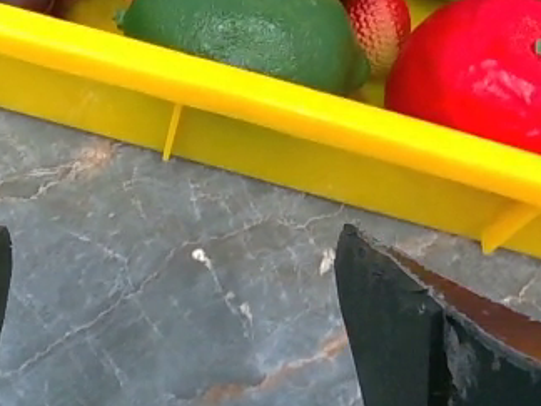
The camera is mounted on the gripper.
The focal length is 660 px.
<question>If the robot shifts sideways to the camera's left, does it go toward or away from the red fruit near (501, 65)?
A) toward
B) away from</question>
<answer>B</answer>
<question>Suppose the camera were aimed squarely at the green fruit near (252, 14). Which way, right or left, should it pan to center the red fruit near (501, 65)?
A) right
B) left</question>
<answer>A</answer>
